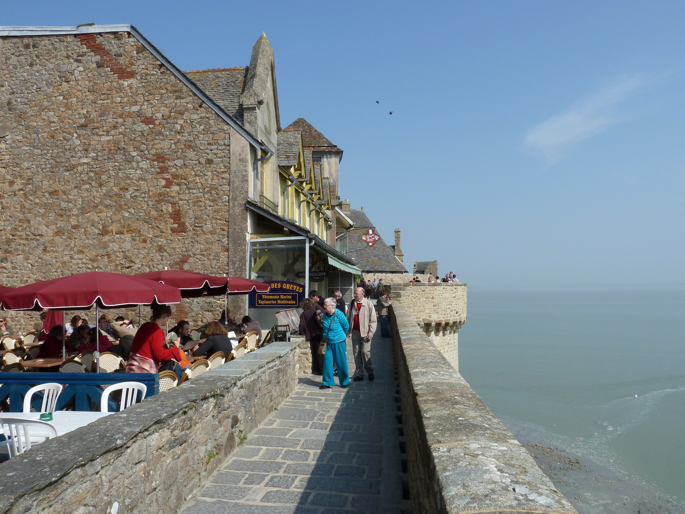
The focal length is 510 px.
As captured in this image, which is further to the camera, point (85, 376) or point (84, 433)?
point (85, 376)

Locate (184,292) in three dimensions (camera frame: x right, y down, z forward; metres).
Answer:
(-3.29, 0.74, 10.64)

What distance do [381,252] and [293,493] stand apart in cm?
4050

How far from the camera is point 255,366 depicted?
5.83 m

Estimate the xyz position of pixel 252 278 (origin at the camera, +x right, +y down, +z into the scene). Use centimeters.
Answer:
(-242, 57, 1370)

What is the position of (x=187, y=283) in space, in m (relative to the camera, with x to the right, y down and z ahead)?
(-2.83, 0.49, 9.35)

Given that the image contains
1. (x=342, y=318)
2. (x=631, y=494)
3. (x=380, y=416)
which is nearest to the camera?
(x=380, y=416)

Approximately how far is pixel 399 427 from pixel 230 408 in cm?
229

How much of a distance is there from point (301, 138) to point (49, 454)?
54.1 feet

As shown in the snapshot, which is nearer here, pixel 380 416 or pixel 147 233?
pixel 380 416

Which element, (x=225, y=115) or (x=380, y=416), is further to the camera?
(x=225, y=115)

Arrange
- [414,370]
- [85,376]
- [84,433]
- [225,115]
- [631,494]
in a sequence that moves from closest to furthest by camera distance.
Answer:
[84,433] → [414,370] → [85,376] → [225,115] → [631,494]

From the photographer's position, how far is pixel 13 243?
14312 millimetres

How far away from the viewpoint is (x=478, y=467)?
2191mm

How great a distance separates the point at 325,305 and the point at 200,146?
7578 millimetres

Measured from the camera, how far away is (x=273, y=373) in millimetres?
6648

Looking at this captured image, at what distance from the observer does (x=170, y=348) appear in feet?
21.5

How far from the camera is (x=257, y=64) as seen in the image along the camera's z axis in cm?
1532

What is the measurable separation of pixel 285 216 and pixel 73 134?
6806 mm

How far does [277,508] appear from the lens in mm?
3896

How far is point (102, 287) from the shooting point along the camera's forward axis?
6.36 meters

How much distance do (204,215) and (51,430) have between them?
9.98m

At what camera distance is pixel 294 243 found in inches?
522
